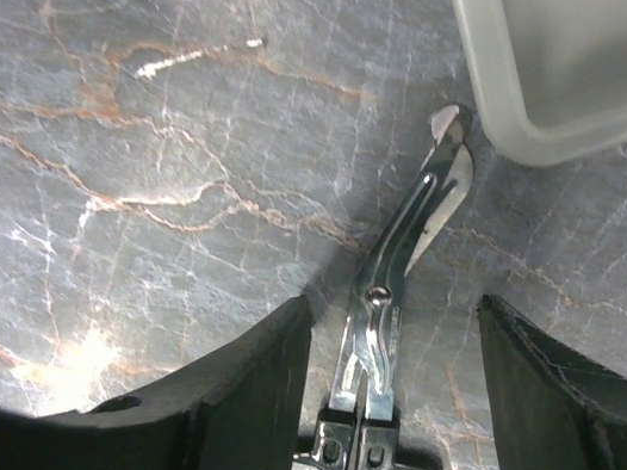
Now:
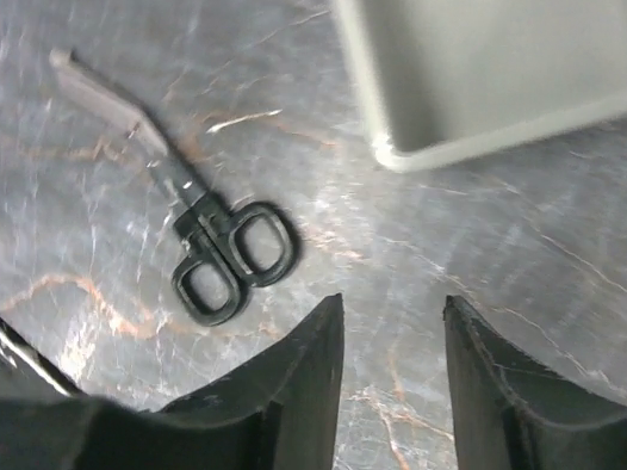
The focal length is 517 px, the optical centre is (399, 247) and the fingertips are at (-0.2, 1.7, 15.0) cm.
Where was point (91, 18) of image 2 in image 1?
out of view
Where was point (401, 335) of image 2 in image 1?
[463, 346]
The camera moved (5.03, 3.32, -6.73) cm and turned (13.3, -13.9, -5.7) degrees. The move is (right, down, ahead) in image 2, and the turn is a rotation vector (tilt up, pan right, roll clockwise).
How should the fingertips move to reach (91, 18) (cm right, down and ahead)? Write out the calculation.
In image 1: out of view, so can't triangulate
Estimated depth: about 22.5 cm
Right of the camera: about -13.6 cm
Down from the camera: about -10.1 cm
From the fingertips = (right, down, depth) - fingertips = (-13.6, -10.1, 22.5) - (-0.2, 1.7, 15.0) = (-13.4, -11.8, 7.5) cm
Would closing now pinch that exact spot? no
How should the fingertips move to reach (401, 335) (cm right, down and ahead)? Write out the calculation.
In image 1: (463, 346)
Lens distortion: small
With the camera's turn undone = (463, 346) rotated by (-13.3, 13.9, 5.7) degrees = (590, 504)
Shift in x = 590 - 401 = 189 px
Pixels from centre = 590 - 399 = 191 px
Depth = (focal length * move right - pixels from centre * move ahead) / shift = (517 * 5.03 - 191 * (-6.73)) / 189 = (2600.51 - (-1285.43)) / 189 = 3885.94 / 189 = 20.6 cm
Right of the camera = (x - centre x) * depth / focal length = (401 - 399) * 20.6 / 517 = 0.1 cm
Down from the camera = (y - centre y) * depth / focal length = (335 - 247) * 20.6 / 517 = 3.5 cm
From the fingertips = (right, down, depth) - fingertips = (0.1, 3.5, 20.6) - (-0.2, 1.7, 15.0) = (0.3, 1.8, 5.6) cm
Would closing now pinch that exact spot? no
